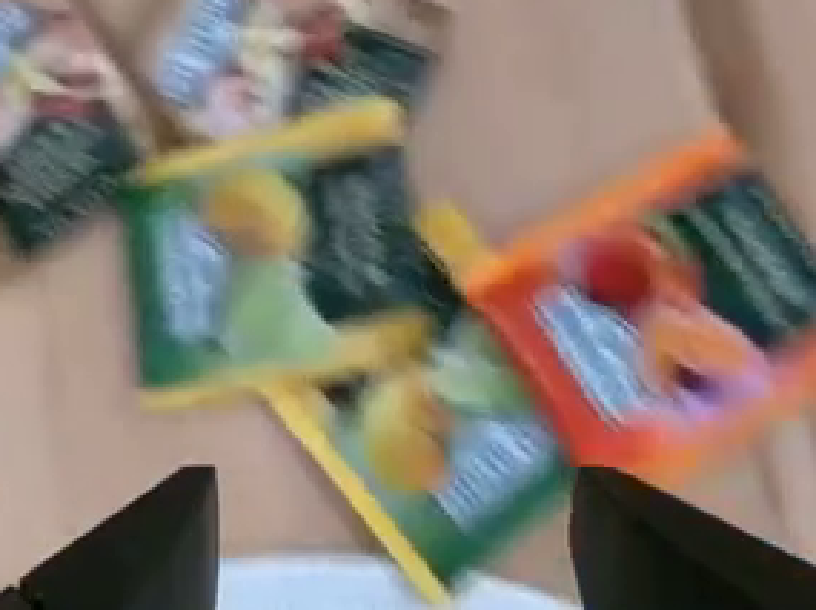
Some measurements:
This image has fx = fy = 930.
Q1. What width must the gripper clear to close on the orange packet at x=665, y=302? In centimeters, please. Tell me briefly.
A1. Close to 7.4 cm.

Q2. Edge to edge, how wide is the green packet at x=270, y=213? In centimeters, please. Answer in a sentence.
A2. It measures about 7.2 cm.

Q3. Tell me how far into the scene the green packet at x=270, y=213 sits, measured from the camera. In centimeters, please. Tell me briefly.
A3. Looks like 23.1 cm.

